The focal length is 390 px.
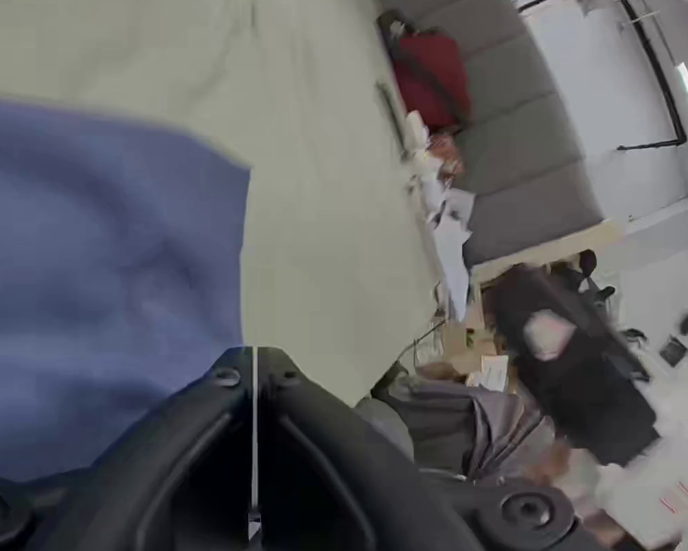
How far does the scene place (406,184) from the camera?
0.614 meters

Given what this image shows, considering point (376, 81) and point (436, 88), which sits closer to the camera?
point (376, 81)

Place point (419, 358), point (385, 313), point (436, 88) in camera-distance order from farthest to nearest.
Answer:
point (419, 358) → point (436, 88) → point (385, 313)

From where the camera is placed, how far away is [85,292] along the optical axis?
0.429ft

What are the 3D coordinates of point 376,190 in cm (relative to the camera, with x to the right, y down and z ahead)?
(4.2, -10.3, 47.7)

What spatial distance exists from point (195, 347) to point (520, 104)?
911 millimetres

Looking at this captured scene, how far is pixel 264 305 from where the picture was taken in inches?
9.48

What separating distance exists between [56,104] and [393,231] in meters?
0.422

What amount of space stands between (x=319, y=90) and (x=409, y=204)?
26.1cm

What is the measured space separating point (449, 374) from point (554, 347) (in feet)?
6.035

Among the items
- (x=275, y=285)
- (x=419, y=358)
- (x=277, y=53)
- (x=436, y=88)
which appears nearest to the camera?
(x=275, y=285)

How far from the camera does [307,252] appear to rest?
0.976 feet

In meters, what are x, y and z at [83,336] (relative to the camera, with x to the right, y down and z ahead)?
(-0.098, 0.029, 0.128)

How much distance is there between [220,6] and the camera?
248 mm

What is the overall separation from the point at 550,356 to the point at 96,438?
0.632ft

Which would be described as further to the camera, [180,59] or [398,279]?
[398,279]

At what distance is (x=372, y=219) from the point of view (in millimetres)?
439

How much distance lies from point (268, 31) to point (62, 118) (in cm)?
25.9

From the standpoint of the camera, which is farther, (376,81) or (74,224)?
(376,81)

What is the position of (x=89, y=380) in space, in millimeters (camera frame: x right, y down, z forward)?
(-92, 45, 125)

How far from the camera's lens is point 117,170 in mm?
143

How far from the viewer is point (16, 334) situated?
0.103m

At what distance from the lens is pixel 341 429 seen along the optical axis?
78 mm
